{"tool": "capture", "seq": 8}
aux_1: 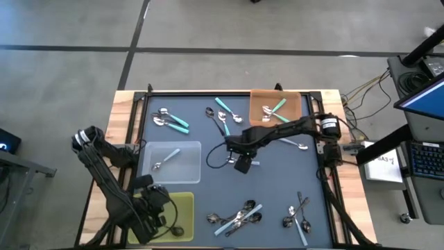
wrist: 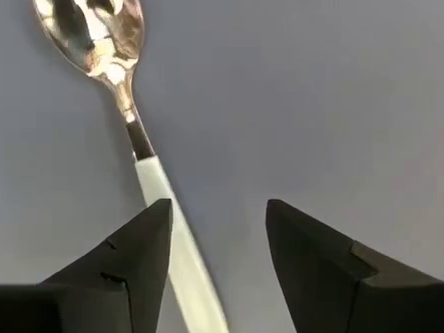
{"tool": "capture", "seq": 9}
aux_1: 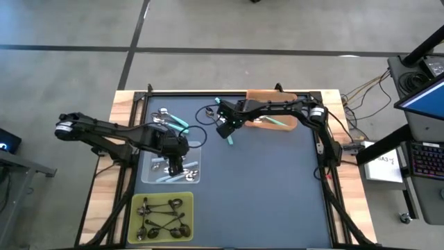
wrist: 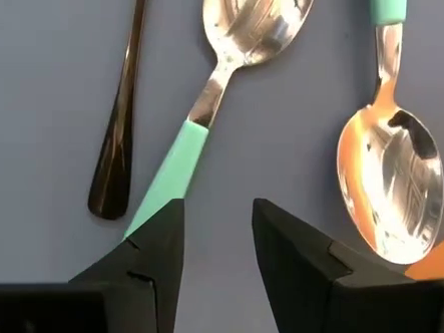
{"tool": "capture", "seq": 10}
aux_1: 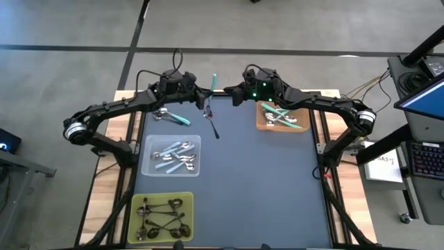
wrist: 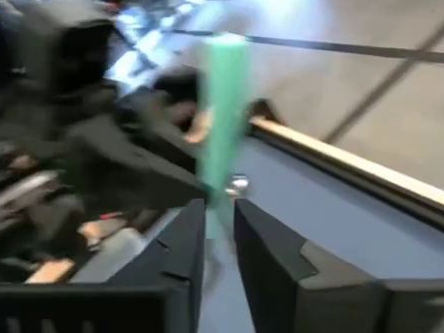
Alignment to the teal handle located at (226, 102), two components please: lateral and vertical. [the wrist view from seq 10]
Jog 2 mm to the right and 33 mm up.
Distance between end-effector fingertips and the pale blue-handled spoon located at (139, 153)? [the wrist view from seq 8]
Around 36 mm to the pale blue-handled spoon located at (139, 153).
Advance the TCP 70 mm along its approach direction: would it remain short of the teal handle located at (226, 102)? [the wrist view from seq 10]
no
